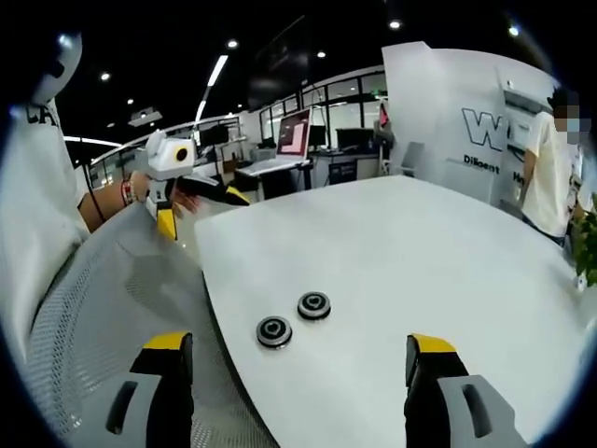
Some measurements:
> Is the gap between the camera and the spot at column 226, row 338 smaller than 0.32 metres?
yes
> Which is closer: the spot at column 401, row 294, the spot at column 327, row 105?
the spot at column 401, row 294
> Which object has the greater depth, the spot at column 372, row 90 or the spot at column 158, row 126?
the spot at column 158, row 126
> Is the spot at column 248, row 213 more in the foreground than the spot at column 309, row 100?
yes
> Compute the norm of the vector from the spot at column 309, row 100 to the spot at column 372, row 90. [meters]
1.66 metres
